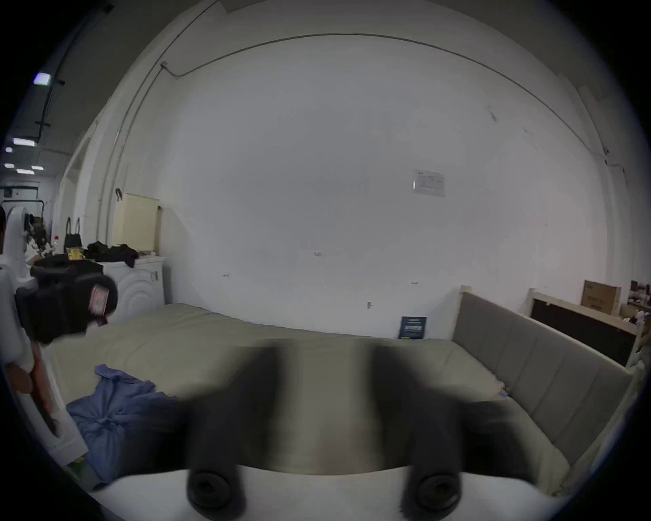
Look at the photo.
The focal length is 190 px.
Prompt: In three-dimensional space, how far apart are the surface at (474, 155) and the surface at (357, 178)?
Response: roughly 90.9 cm

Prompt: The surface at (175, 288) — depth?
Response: 130.1 cm, roughly.

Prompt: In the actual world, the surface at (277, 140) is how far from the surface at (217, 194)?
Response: Roughly 57.4 cm.

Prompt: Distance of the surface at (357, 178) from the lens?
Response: Its depth is about 108.7 cm.

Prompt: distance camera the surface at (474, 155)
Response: 96.5 cm, roughly.

